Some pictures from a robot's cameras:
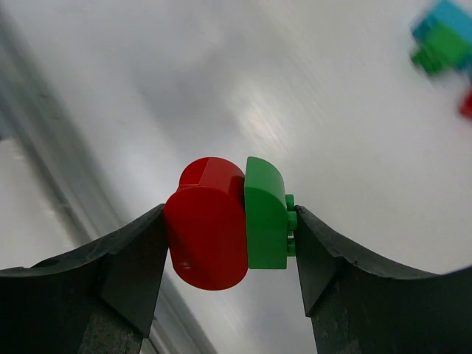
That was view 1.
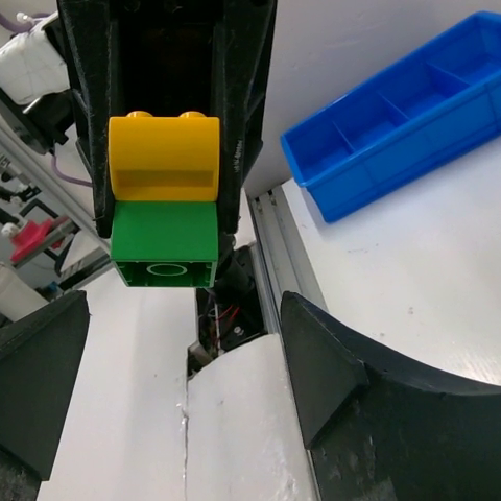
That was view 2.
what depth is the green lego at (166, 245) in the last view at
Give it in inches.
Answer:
Roughly 4.7 in.
